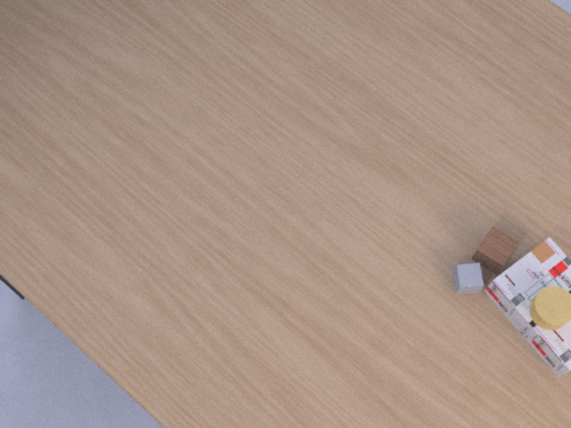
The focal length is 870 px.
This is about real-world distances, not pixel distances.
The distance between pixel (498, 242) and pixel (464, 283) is 0.064 meters.
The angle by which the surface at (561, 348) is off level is 0°.
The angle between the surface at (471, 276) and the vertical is 90°.
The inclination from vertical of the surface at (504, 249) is 90°.
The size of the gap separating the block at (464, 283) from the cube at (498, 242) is 0.008 meters.
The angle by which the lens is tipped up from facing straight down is 21°.
